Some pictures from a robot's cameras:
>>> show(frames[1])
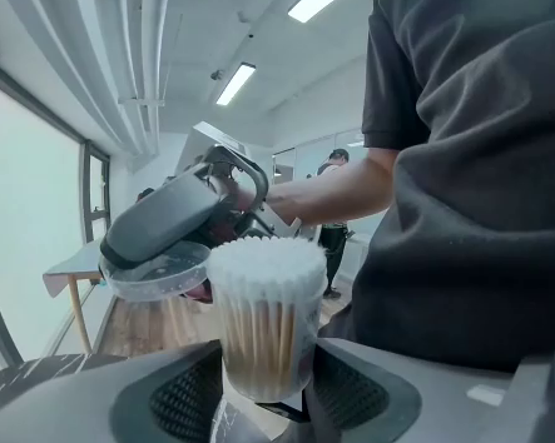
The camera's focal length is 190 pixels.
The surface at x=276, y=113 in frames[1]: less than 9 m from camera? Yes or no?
Yes
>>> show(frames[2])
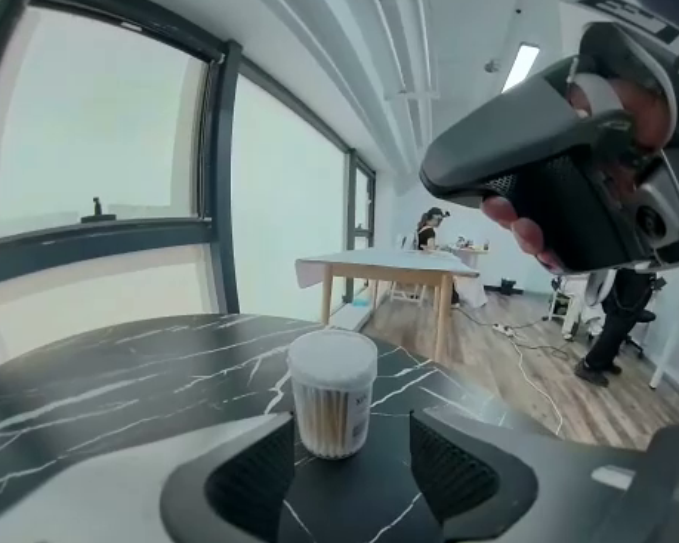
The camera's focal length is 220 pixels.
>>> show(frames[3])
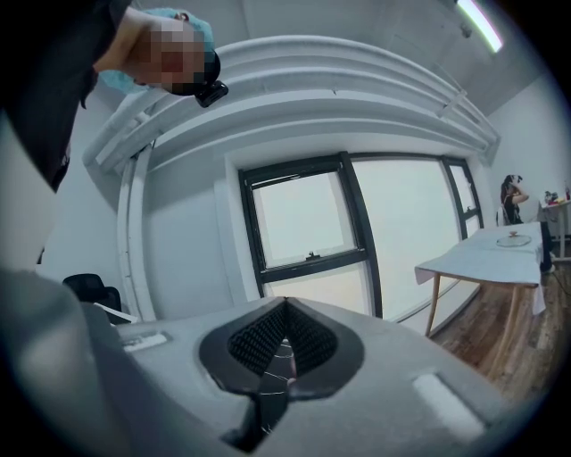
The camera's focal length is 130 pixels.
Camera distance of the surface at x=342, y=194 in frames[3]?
About 1.12 m
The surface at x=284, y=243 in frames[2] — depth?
About 1.45 m
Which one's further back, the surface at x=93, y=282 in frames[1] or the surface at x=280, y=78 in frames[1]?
The surface at x=280, y=78 in frames[1]
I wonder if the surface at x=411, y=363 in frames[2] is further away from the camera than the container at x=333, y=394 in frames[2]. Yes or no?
Yes
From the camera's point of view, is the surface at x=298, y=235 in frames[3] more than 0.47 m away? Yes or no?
Yes
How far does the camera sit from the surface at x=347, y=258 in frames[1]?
About 2.83 m
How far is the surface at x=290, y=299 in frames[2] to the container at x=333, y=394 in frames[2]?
About 1.49 m
